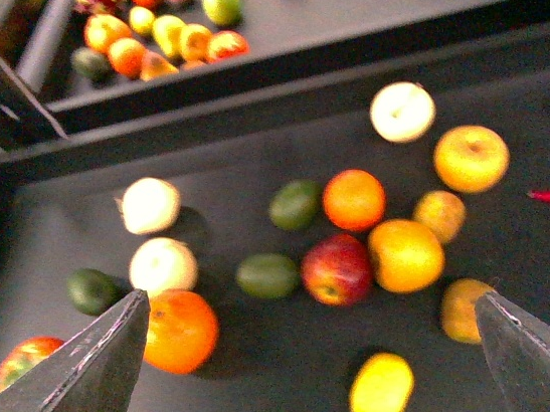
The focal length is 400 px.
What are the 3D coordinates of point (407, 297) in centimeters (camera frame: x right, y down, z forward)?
(16.1, 11.2, 48.2)

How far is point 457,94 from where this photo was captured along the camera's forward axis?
0.655 metres

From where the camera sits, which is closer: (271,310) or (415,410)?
(415,410)

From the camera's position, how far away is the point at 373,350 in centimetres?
45.7

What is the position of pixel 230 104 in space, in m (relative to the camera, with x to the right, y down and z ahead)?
(-0.073, -0.168, 0.666)

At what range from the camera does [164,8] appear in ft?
3.496

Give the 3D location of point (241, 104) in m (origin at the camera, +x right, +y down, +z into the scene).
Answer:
(-0.054, -0.167, 0.661)

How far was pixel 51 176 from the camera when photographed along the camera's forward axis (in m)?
0.751

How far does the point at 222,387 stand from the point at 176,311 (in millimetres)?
112

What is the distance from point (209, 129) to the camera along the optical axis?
69.4cm

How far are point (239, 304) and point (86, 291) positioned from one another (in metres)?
0.207

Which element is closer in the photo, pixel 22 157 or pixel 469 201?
pixel 469 201

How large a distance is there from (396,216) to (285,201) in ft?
0.508

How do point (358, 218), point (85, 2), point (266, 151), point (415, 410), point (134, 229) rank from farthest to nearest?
1. point (85, 2)
2. point (266, 151)
3. point (134, 229)
4. point (358, 218)
5. point (415, 410)

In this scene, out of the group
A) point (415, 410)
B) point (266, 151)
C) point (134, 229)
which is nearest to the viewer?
point (415, 410)

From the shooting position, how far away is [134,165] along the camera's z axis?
730 millimetres

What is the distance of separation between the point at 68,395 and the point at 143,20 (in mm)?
1070

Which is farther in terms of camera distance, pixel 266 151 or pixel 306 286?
pixel 266 151

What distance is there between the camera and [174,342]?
436 mm

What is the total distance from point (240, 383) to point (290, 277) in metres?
0.138

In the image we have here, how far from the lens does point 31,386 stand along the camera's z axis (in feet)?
0.215

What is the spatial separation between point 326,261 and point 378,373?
13.0cm

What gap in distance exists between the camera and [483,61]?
628 mm
